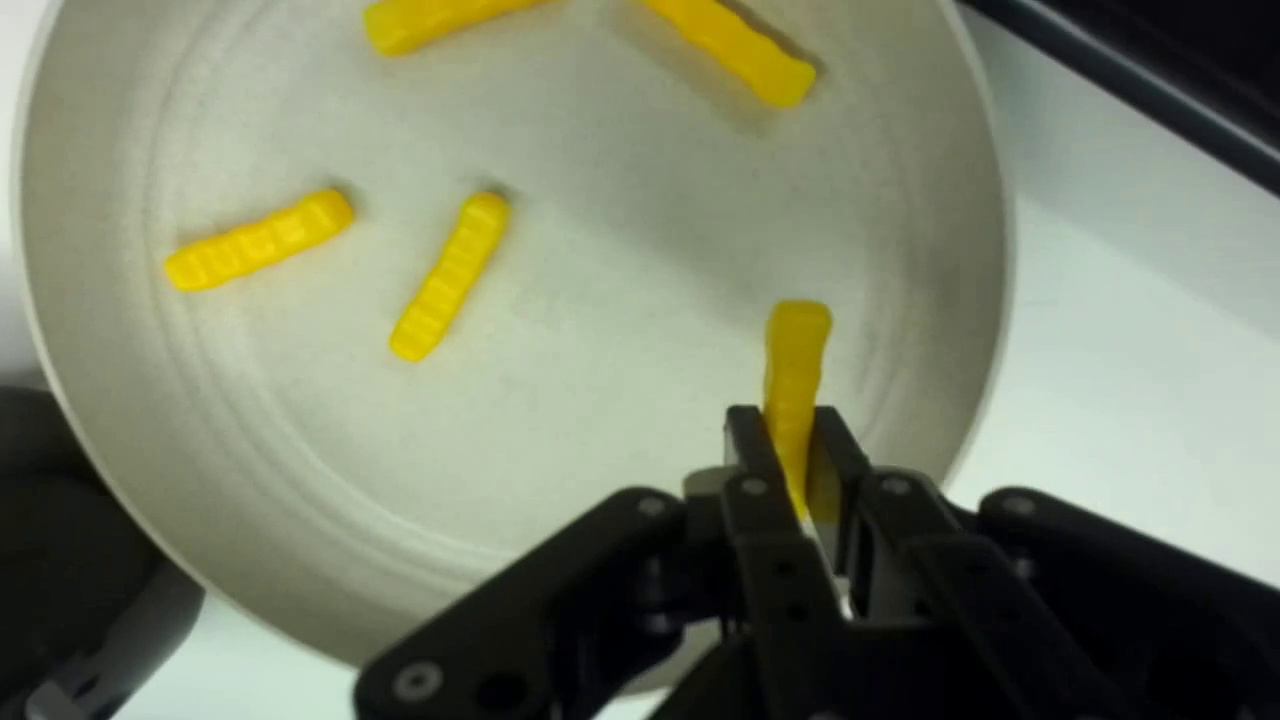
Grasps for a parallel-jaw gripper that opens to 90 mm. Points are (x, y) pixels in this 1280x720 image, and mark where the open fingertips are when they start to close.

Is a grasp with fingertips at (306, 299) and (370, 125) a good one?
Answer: No

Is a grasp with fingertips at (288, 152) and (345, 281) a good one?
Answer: Yes

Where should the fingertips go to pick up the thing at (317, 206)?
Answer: [[233, 182], [296, 298]]

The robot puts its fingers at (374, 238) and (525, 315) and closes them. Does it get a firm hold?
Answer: Yes

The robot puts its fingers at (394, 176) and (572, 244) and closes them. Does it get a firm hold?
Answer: No

